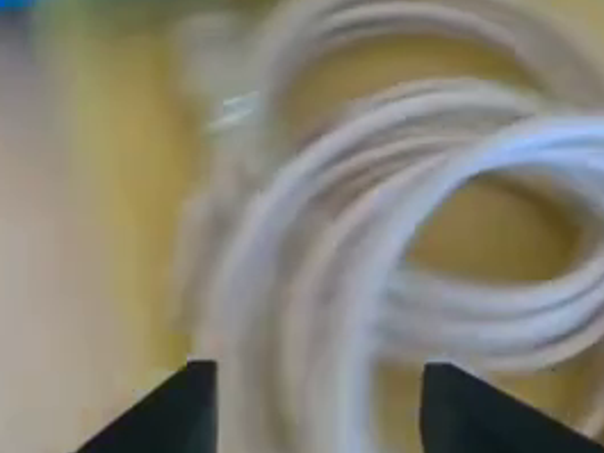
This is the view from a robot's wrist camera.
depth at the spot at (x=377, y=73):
0.26 m
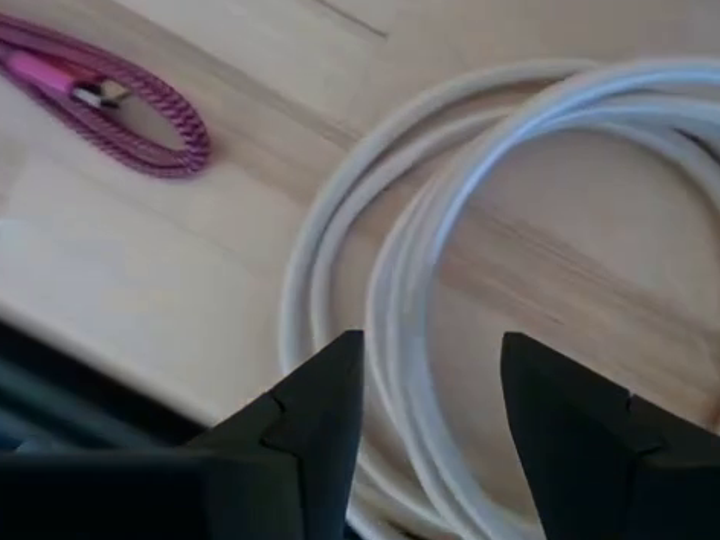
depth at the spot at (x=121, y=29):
0.14 m
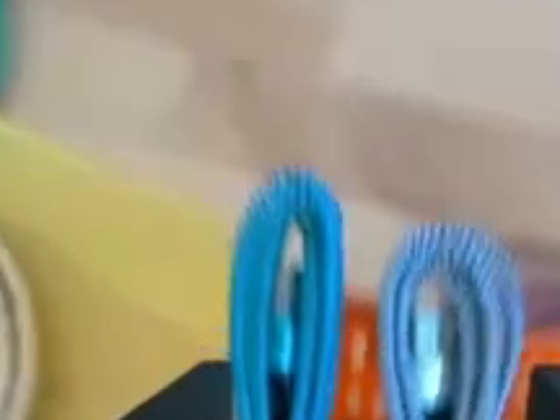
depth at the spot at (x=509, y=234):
0.28 m
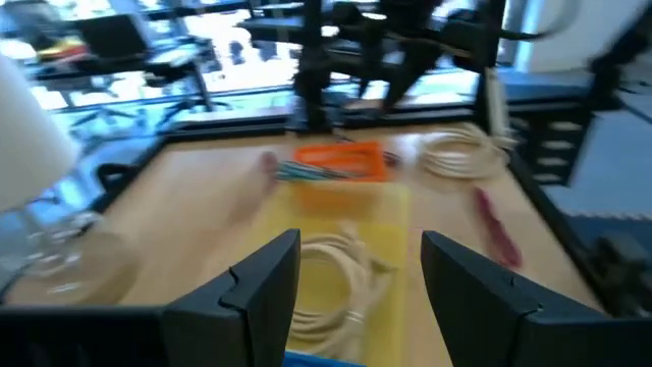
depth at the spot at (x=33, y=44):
2.04 m
